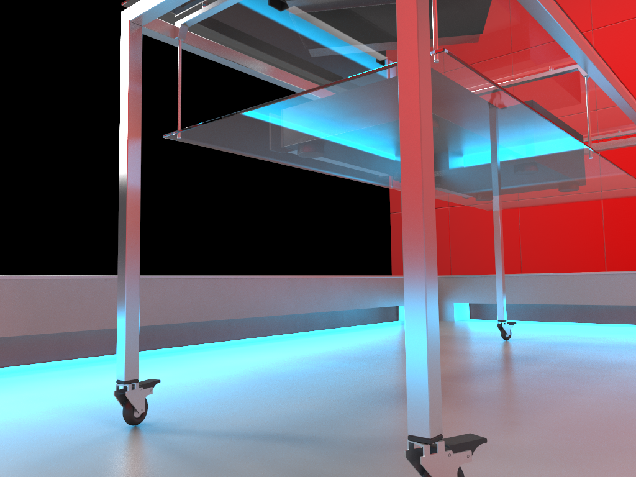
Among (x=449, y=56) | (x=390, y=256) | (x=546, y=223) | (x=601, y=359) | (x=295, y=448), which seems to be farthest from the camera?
(x=390, y=256)

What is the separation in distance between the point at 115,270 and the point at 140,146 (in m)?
1.72

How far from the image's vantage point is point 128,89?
886 mm

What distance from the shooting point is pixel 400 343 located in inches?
77.9

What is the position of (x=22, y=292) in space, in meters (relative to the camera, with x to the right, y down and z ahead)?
(-0.75, 0.14, 1.40)

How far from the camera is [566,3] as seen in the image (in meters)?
3.50

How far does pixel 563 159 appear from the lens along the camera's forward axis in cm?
117

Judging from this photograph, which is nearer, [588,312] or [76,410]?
[76,410]

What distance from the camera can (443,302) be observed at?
307 cm

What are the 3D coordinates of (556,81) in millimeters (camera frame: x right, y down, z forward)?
(561, -369, 1294)

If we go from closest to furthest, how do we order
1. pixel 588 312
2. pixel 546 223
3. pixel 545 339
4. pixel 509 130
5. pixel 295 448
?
pixel 295 448 < pixel 509 130 < pixel 545 339 < pixel 588 312 < pixel 546 223

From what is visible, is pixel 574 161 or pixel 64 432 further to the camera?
pixel 574 161

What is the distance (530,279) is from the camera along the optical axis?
277cm

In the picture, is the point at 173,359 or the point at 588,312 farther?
the point at 588,312

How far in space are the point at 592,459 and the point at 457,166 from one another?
0.70 m

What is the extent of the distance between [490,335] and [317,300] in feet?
2.36

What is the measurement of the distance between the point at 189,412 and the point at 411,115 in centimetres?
68

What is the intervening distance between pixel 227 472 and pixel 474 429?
38 centimetres

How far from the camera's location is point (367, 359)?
1592 mm

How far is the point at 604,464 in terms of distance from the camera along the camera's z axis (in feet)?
2.17

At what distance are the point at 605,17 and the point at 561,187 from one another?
244 cm

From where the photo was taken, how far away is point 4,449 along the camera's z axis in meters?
0.76

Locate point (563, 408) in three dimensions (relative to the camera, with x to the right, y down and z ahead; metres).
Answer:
(0.42, 0.29, 0.95)
